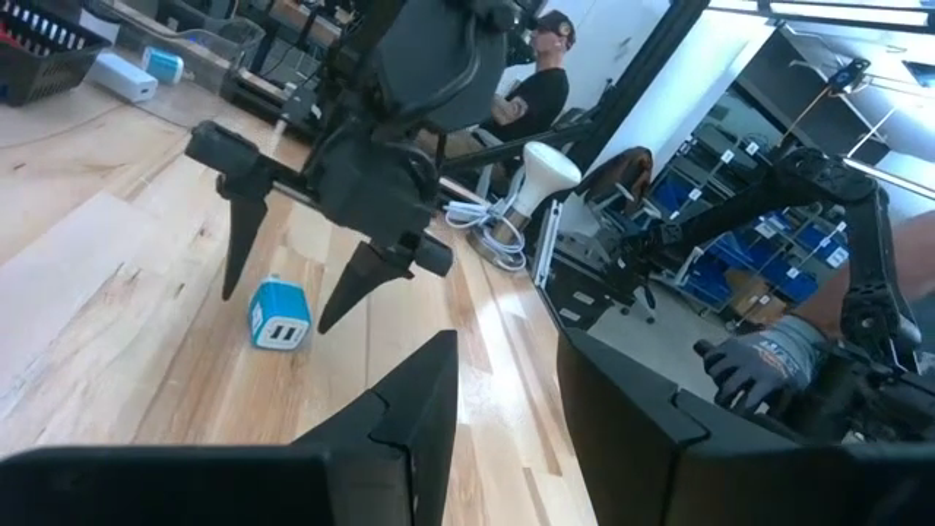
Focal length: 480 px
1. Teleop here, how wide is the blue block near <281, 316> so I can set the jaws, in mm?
Approx. 40 mm.
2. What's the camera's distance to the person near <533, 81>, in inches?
Approx. 87.4 in.
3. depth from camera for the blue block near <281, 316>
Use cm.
Approx. 31.0 cm.
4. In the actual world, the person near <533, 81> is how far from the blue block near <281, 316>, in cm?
Approx. 215.8 cm.
